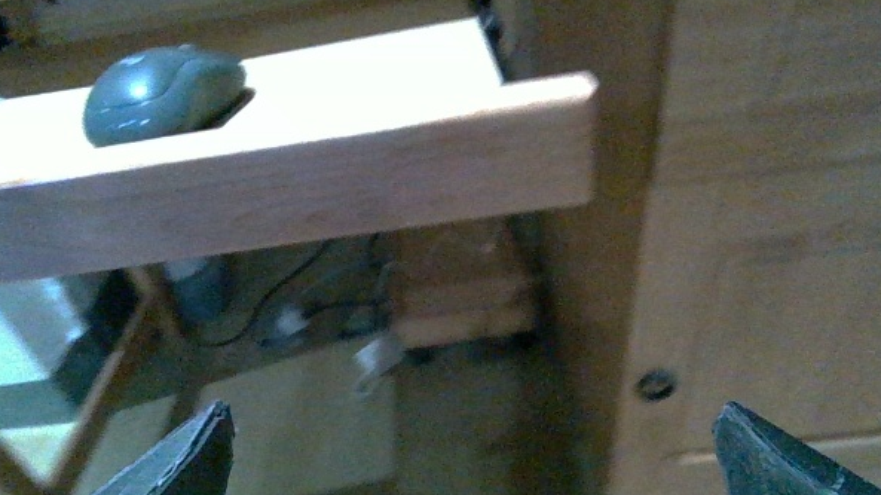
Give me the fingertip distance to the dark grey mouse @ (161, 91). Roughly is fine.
The separation between the fingertips and the dark grey mouse @ (161, 91) measures 24 cm.
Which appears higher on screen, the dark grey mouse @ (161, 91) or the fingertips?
The dark grey mouse @ (161, 91) is higher in the photo.
